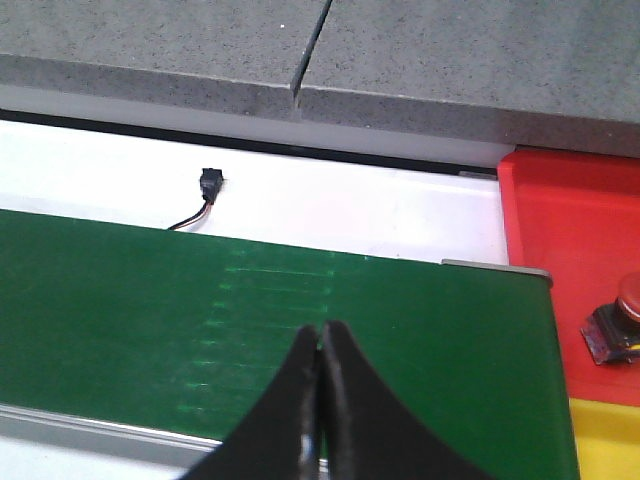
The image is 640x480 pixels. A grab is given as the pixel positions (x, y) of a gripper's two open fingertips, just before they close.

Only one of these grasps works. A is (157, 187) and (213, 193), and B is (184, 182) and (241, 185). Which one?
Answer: B

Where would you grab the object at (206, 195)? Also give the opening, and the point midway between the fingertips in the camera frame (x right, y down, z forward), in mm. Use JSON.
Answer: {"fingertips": [[192, 184], [232, 184]], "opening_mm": 42, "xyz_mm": [-108, -46, 511]}

